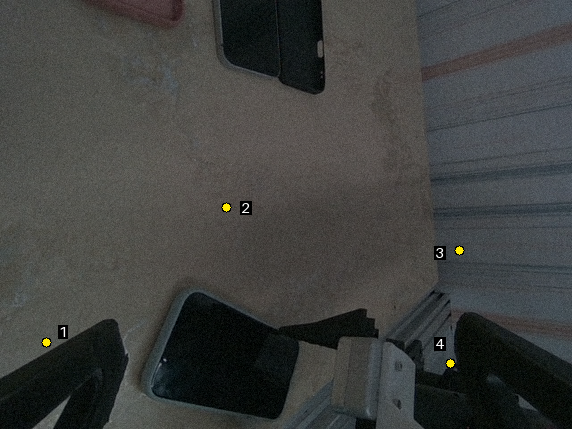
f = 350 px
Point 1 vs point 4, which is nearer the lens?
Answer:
Point 1.
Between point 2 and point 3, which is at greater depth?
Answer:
Point 3.
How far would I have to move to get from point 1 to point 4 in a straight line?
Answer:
Approx. 78.3 cm.
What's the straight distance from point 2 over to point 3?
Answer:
Approx. 61.9 cm.
